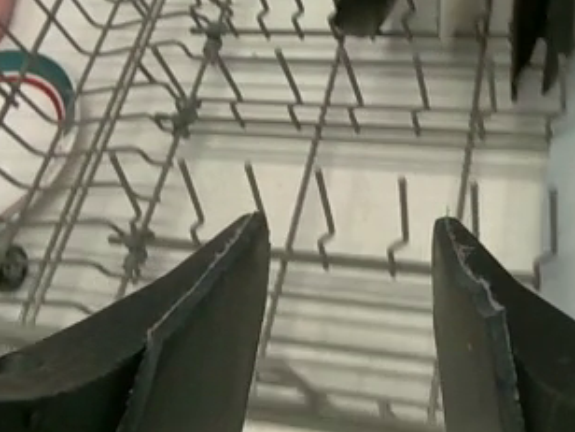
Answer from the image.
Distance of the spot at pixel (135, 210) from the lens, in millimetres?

554 mm

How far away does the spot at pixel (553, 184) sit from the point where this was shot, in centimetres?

43.8 cm

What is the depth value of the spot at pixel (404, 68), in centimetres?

55.6 cm

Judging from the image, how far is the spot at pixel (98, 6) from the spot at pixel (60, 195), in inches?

8.3 in

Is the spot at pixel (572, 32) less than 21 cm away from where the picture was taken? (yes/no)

no

